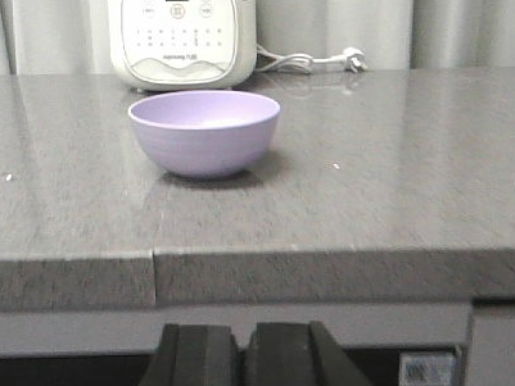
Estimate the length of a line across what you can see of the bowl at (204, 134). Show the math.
Real span ≈ 11.6 cm
Edge pixels: (135, 134), (272, 134)
Span in pixels = 272 - 135 = 137 px
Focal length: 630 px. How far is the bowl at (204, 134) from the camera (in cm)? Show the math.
Depth = focal length × real span / span in pixels = 630 × 11.6 / 137 = 53.3 cm
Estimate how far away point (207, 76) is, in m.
0.836
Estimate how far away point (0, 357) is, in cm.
47.5
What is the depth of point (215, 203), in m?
0.510
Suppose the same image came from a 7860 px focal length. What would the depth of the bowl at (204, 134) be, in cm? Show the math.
Depth = focal length × real span / span in pixels = 7860 × 11.6 / 137 = 665.5 cm
